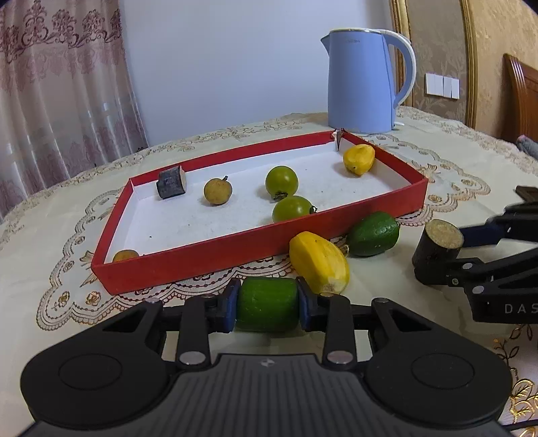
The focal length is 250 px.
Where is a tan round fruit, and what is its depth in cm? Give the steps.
Location: (218, 192)
Edges: (204, 196), (232, 186)
Span in pixels = √((232 − 204)² + (196 − 186)²) = 30 px
Physical span ≈ 3.2 cm
Distance from the camera = focal length × physical span / span in pixels = 250 × 3.2 / 30 = 26.7 cm
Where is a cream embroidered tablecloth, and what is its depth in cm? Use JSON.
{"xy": [454, 168], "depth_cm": 31.2}
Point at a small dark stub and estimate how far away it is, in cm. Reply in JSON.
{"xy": [171, 183], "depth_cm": 29.3}
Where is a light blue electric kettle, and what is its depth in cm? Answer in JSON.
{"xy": [361, 81], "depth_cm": 42.5}
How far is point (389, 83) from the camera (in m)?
0.43
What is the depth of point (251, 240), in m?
0.18
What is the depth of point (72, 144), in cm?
74.0
